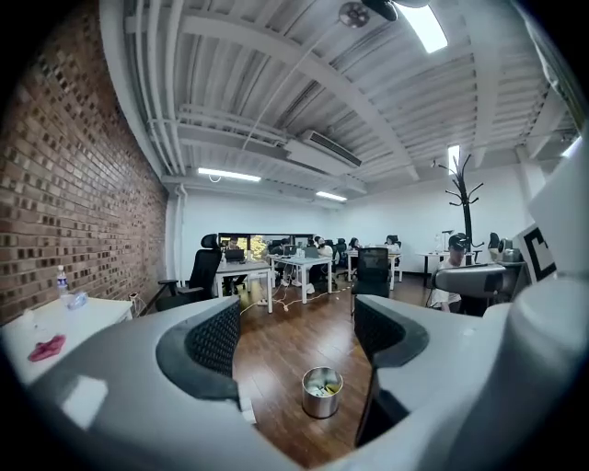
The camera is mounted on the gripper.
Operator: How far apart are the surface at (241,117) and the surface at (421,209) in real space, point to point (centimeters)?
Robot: Roughly 461 centimeters
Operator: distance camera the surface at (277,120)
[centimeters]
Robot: Roughly 179 centimeters
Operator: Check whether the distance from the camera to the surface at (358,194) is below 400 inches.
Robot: Yes
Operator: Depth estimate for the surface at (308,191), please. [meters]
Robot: Roughly 4.65 meters
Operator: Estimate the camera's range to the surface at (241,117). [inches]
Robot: Roughly 60 inches
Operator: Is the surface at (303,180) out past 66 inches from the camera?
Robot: Yes
